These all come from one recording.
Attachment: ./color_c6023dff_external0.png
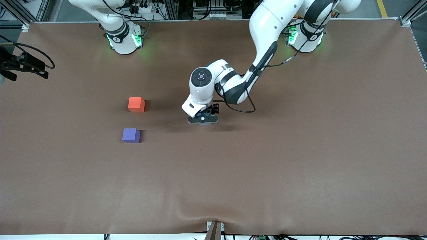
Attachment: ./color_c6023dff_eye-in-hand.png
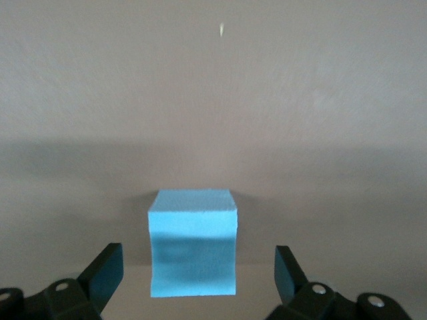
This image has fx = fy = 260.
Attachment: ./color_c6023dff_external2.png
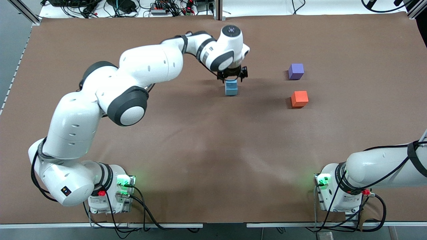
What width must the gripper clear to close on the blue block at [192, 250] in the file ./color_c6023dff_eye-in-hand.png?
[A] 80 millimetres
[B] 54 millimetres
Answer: [B] 54 millimetres
